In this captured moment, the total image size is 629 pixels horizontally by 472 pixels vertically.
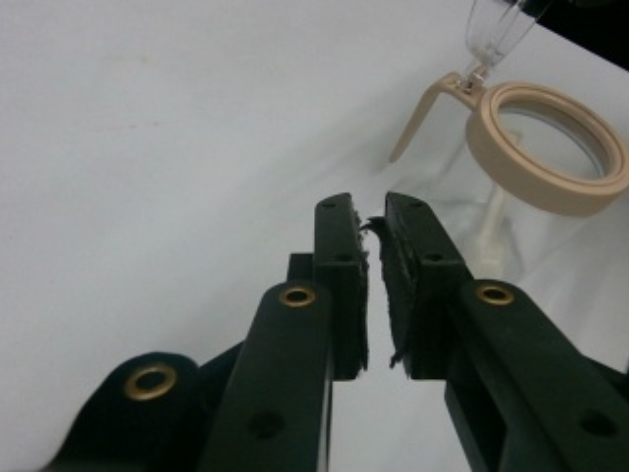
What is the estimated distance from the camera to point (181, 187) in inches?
10.08

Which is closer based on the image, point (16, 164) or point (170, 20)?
point (16, 164)

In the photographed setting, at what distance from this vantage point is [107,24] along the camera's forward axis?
0.336 m

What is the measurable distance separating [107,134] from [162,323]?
0.133m

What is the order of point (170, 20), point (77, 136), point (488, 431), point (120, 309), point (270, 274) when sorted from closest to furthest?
point (488, 431) → point (120, 309) → point (270, 274) → point (77, 136) → point (170, 20)

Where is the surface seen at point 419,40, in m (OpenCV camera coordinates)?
(0.109, -0.202, 0.433)

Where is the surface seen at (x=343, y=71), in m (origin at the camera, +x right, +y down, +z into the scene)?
(0.025, -0.141, 0.366)

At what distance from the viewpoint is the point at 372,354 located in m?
0.218

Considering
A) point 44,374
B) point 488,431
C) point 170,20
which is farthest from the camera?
point 170,20

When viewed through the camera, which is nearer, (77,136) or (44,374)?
(44,374)

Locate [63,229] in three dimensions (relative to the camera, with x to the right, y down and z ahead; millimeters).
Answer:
(-128, -4, 225)

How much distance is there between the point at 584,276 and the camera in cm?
27.8

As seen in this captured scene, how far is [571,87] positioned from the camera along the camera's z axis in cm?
43.5

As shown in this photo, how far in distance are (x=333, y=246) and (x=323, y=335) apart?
0.078 feet

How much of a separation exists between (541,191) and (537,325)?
0.456ft

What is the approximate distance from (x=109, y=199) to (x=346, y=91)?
20.1 centimetres

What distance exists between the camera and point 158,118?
0.285 metres

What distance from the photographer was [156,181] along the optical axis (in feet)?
0.835

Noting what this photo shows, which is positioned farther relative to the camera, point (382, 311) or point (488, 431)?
point (382, 311)

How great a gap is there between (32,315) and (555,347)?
0.696 feet

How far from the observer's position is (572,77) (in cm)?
44.9

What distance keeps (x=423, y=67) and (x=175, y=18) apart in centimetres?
22.3

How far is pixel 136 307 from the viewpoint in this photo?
0.208m
